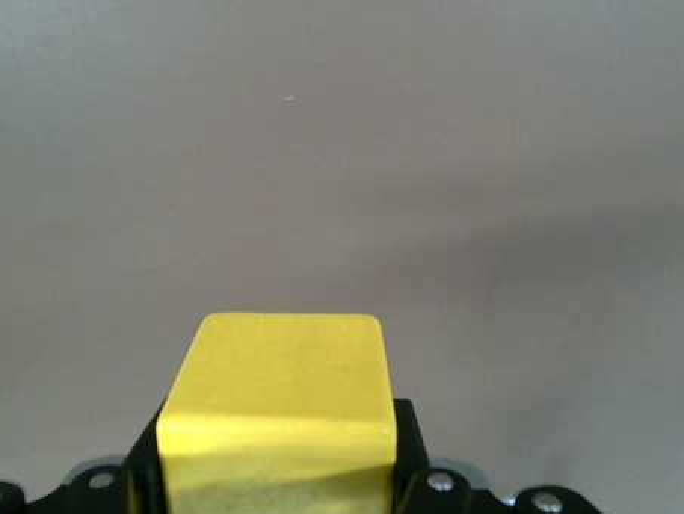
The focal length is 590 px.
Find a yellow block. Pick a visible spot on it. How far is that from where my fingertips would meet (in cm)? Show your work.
Where the fingertips would meet: pixel (291, 431), depth: about 16.4 cm
Yellow block: pixel (277, 427), depth: about 11.8 cm
Forward = object depth - fingertip depth = 11.8 - 16.4 = -4.6 cm
Right of the fingertips: about 0.0 cm
Down from the fingertips: about -1.8 cm
Distance = sqrt(forward^2 + right^2 + down^2) = sqrt((-4.6)^2 + 0.0^2 + (-1.8)^2) = 4.9 cm
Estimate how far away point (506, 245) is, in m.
0.575
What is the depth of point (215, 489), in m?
0.120
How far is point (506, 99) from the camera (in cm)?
53.9
